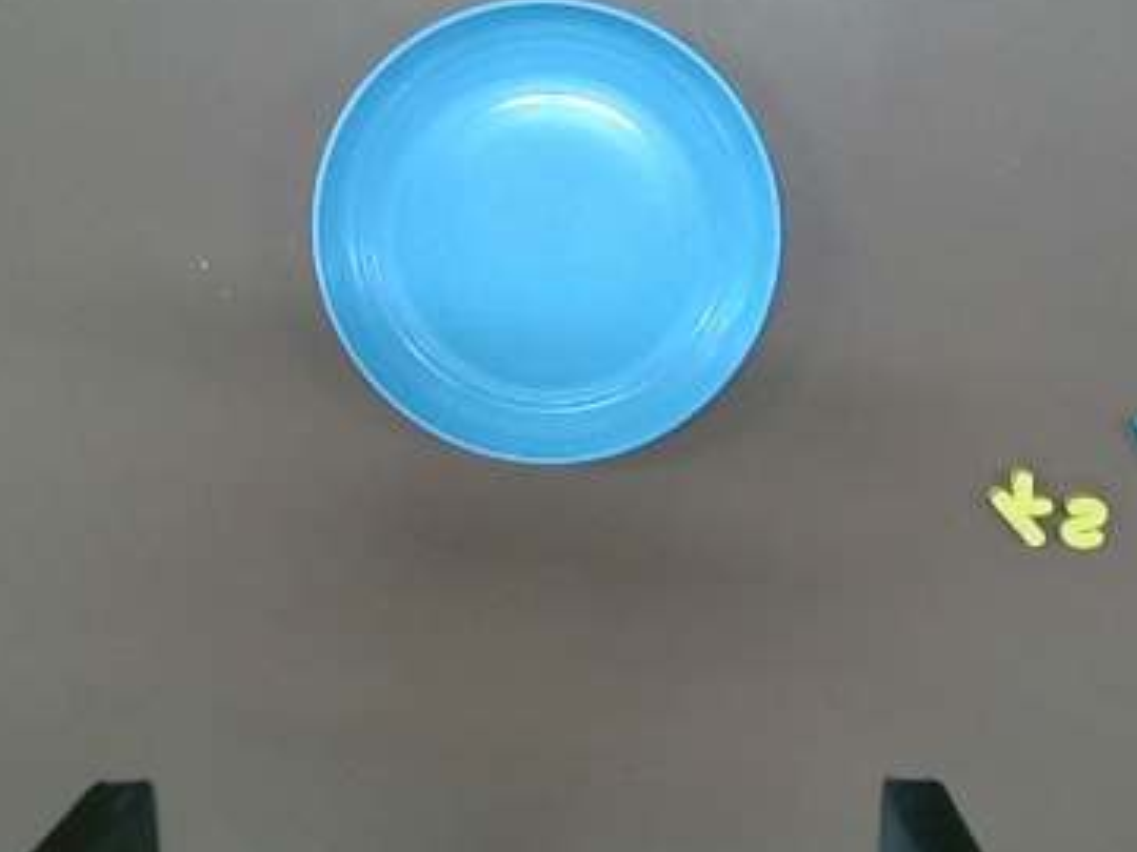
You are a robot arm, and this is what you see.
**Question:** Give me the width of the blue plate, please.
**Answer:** 0.20 m

